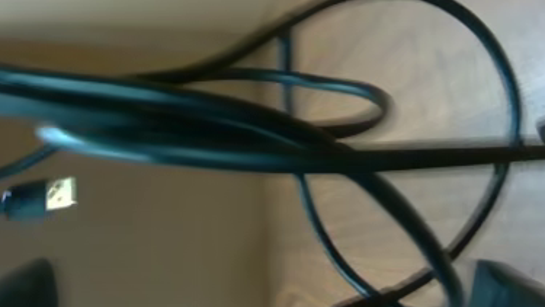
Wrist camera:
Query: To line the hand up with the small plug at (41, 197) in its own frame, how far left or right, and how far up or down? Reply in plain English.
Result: Go 0.099 m to the left and 0.047 m down.
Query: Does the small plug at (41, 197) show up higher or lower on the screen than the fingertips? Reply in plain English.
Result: The small plug at (41, 197) is higher in the picture.
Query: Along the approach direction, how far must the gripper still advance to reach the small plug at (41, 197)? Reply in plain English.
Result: The small plug at (41, 197): 0.095 m.
